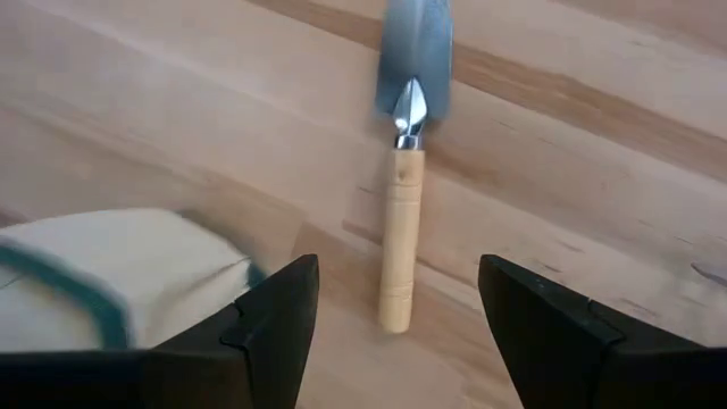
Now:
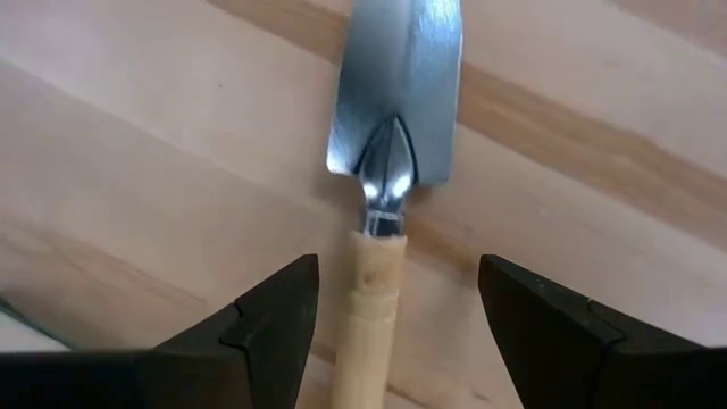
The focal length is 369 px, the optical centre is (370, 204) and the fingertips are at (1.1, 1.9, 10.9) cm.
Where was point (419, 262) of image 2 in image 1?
[438, 173]
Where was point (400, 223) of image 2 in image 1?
[419, 140]
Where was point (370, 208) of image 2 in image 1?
[401, 135]
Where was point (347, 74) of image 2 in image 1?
[384, 54]
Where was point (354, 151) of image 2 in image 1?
[390, 99]
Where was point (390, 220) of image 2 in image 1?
[412, 138]
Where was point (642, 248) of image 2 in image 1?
[583, 153]
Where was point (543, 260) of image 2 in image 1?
[520, 167]
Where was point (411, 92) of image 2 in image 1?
[423, 61]
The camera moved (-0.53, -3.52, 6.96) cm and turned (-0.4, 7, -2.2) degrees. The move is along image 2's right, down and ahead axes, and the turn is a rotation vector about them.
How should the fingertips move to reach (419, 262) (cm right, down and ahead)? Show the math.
Match in image 1: (438, 173)
Lens distortion: small
Without the rotation = (438, 173) rotated by (0.4, -7, 2.2) degrees = (393, 173)
Shift in y = 173 - 262 = -89 px
Pixels from centre = 173 - 204 = -31 px
Depth = (focal length * move down - pixels from centre * move ahead) / shift = (369 * (-3.52) - (-31) * 6.96) / (-89) = (-1298.88 - (-215.76)) / (-89) = -1083.12 / (-89) = 12.2 cm
Right of the camera = (x - centre x) * depth / focal length = (419 - 370) * 12.2 / 369 = 1.6 cm
Down from the camera = (y - centre y) * depth / focal length = (262 - 204) * 12.2 / 369 = 1.9 cm
Offset = (right, down, depth) - fingertips = (1.6, 1.9, 12.2) - (1.1, 1.9, 10.9) = (0.5, 0.0, 1.3) cm
Is that point where the fingertips would close? maybe
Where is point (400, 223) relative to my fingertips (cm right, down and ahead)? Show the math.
Match in image 1: (419, 140)
Lens distortion: small
Without the rotation = (419, 140) rotated by (0.4, -7, 2.2) degrees = (376, 139)
Shift in y = 139 - 223 = -84 px
Pixels from centre = 139 - 204 = -65 px
Depth = (focal length * move down - pixels from centre * move ahead) / shift = (369 * (-3.52) - (-65) * 6.96) / (-84) = (-1298.88 - (-452.4)) / (-84) = -846.48 / (-84) = 10.1 cm
Right of the camera = (x - centre x) * depth / focal length = (400 - 370) * 10.1 / 369 = 0.8 cm
Down from the camera = (y - centre y) * depth / focal length = (223 - 204) * 10.1 / 369 = 0.5 cm
Offset = (right, down, depth) - fingertips = (0.8, 0.5, 10.1) - (1.1, 1.9, 10.9) = (-0.3, -1.4, -0.8) cm
Is that point where the fingertips would close? maybe
